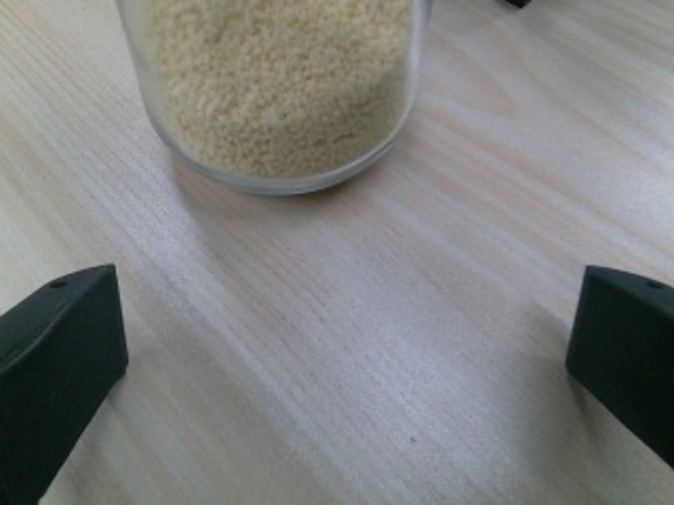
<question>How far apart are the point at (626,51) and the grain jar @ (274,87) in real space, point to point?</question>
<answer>approx 0.133 meters</answer>
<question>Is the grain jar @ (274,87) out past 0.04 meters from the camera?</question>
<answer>yes</answer>
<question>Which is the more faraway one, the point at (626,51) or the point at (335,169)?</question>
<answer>Looks like the point at (626,51).</answer>
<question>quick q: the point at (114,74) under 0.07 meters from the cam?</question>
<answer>no</answer>
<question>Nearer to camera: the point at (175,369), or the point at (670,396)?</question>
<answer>It's the point at (670,396).</answer>
